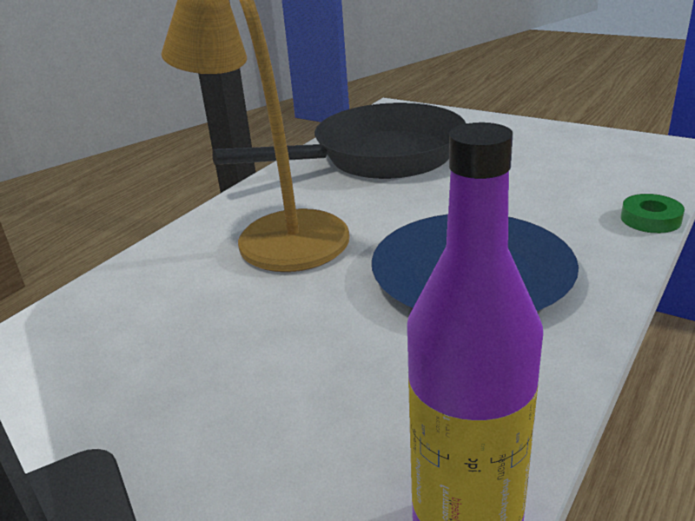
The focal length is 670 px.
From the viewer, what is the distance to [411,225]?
835 mm

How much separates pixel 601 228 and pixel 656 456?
0.89m

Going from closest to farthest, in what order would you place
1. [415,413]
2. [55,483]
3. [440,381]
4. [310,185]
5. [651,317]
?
[440,381] < [415,413] < [55,483] < [651,317] < [310,185]

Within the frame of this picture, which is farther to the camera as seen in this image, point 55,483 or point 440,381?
point 55,483

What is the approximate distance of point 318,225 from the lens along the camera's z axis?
85.0cm

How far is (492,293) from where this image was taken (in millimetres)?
341

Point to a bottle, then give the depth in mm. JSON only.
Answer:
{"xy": [473, 350], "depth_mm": 346}

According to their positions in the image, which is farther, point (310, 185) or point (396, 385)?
point (310, 185)

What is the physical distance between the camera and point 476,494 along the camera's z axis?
1.302 feet

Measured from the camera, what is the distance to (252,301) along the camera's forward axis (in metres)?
0.74

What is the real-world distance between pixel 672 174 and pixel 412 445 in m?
0.72

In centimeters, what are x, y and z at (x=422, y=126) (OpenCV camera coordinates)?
(12.8, -22.9, 113.8)

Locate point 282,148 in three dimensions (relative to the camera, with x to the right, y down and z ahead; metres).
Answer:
(-0.075, -0.130, 0.776)

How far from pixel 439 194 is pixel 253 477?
530mm

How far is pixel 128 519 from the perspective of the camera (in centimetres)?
49.5

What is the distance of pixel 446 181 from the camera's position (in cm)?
97.8

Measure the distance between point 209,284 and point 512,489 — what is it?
1.552ft

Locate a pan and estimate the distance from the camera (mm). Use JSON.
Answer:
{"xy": [371, 139], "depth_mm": 1129}

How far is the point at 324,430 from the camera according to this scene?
0.57 m
